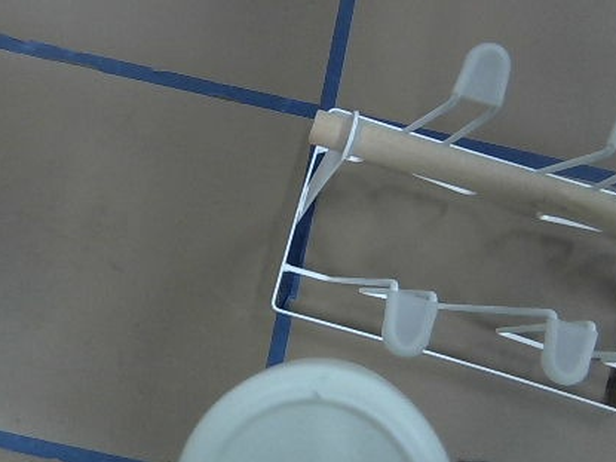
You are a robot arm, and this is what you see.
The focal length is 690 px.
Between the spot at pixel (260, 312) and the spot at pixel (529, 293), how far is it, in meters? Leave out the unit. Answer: 0.169
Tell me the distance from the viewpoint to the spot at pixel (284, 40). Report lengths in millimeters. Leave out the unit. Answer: 451
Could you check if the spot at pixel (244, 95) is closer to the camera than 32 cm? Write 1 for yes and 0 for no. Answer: 0
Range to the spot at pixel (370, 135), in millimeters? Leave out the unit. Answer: 263
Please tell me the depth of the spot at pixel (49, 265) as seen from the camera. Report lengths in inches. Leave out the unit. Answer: 16.3
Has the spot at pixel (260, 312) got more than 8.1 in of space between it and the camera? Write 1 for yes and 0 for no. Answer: 1
